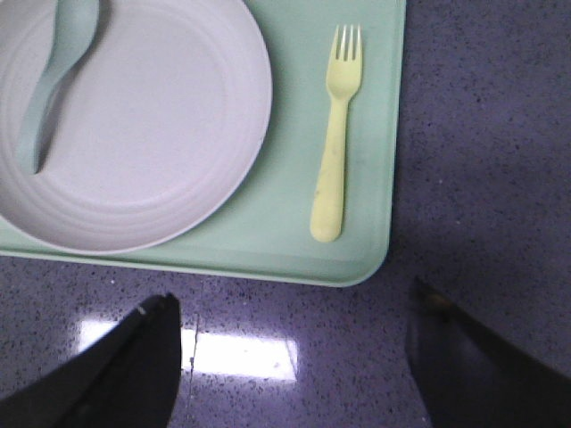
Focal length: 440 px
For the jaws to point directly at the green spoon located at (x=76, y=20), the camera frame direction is up.
